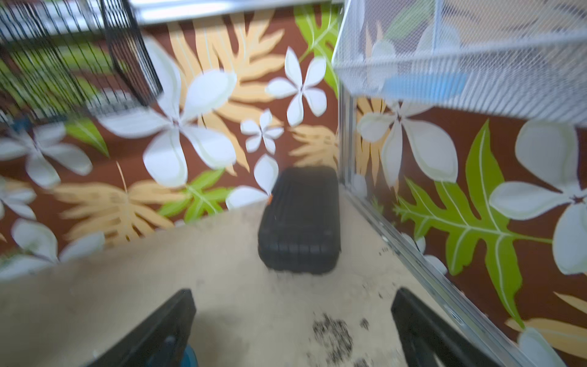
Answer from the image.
State the lateral offset of the black case near (x=300, y=222) with respect to the gripper tips. I need it in mm. Use a full sentence.
Laterally, the black case near (x=300, y=222) lies away from the gripper tips by 11 millimeters right.

Still short of the black case near (x=300, y=222) after the jaws advance 480 millimeters straight ahead? True or false?
False.

